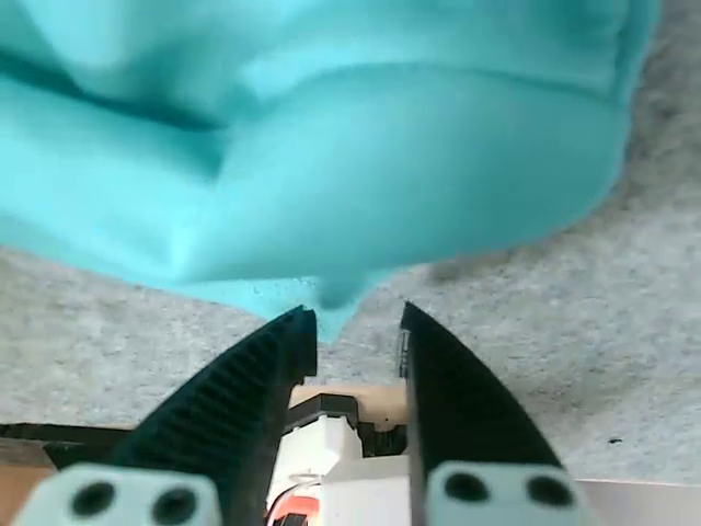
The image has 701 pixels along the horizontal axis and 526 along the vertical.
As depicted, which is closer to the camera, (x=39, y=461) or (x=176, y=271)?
(x=176, y=271)

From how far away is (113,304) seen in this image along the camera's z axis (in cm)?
13.5

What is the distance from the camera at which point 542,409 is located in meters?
0.189

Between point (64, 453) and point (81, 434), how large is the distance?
0.017 metres

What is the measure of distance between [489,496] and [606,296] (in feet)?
0.262

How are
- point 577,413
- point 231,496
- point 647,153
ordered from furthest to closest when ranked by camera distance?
point 577,413, point 647,153, point 231,496

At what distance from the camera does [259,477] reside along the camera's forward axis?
92 mm

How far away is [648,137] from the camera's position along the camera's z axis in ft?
0.310

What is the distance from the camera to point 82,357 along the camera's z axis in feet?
0.511

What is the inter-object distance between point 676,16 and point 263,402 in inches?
3.81

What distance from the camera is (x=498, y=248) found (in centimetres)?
11.1

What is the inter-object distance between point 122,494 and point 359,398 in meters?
0.118

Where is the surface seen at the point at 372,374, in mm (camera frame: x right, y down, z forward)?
(10, 39, 168)

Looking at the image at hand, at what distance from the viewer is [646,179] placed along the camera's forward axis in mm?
102

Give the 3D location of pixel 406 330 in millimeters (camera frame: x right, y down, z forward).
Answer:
(15, 18, 122)

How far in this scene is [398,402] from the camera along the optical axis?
0.612 feet

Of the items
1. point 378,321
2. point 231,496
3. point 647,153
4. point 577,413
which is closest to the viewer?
point 231,496

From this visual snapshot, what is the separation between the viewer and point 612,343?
0.152m

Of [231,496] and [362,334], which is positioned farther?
[362,334]

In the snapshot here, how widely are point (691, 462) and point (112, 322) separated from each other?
266 millimetres

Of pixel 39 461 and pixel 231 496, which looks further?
pixel 39 461

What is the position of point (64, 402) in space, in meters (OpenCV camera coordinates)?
(-0.101, 0.052, 0.180)

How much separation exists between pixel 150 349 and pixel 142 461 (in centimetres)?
7.6
